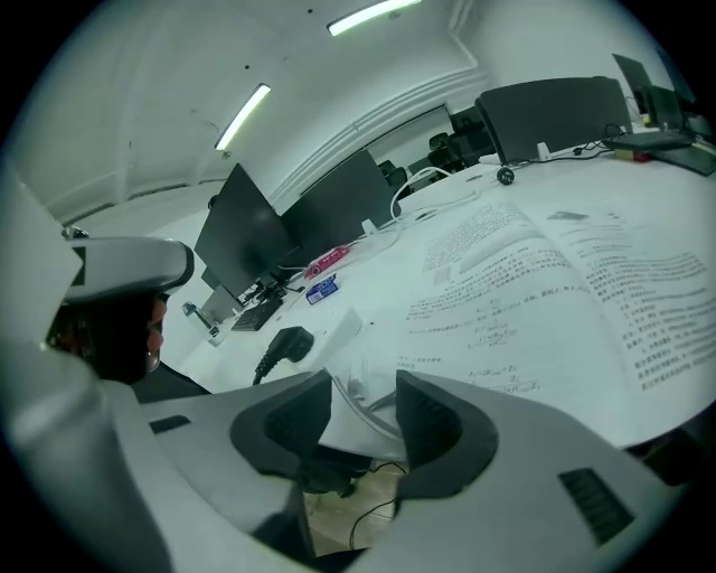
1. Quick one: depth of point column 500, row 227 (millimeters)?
192 millimeters
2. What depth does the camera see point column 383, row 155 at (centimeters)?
286.2 centimeters
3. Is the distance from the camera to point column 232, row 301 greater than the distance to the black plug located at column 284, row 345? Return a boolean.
true
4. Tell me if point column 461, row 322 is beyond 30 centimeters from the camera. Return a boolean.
false
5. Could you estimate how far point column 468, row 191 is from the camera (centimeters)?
41.0 centimeters
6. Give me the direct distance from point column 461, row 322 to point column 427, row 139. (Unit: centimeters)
389.6 centimeters
